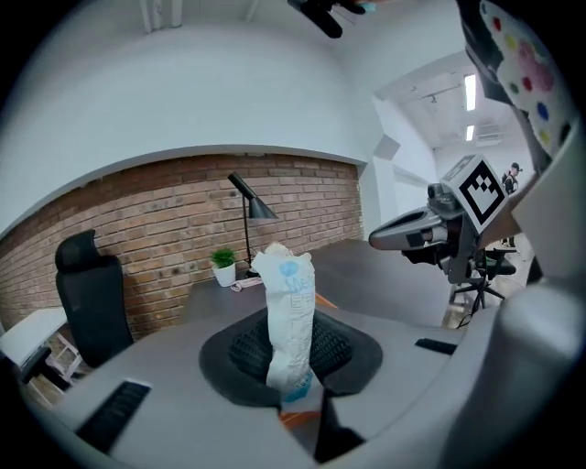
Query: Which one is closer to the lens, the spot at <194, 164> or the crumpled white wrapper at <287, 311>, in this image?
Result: crumpled white wrapper at <287, 311>
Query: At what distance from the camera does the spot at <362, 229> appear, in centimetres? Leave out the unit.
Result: 131.8
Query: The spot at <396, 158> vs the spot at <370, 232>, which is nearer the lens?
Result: spot at <370, 232>
